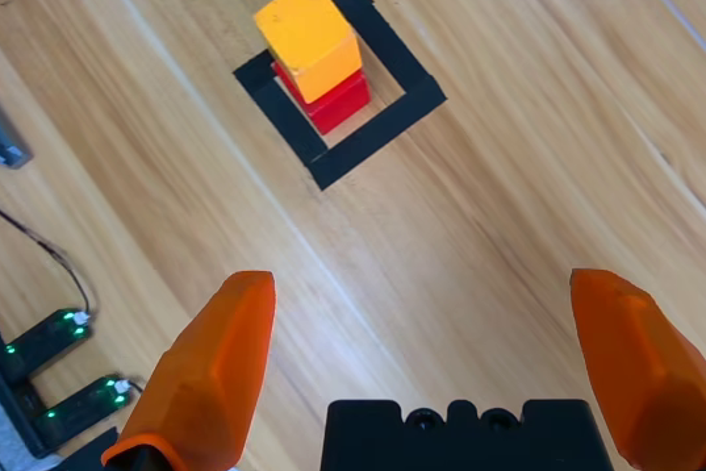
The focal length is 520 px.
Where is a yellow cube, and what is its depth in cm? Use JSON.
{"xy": [312, 38], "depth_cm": 26.1}
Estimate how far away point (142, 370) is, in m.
0.335
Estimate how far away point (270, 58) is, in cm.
34.3
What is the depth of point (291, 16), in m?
0.262
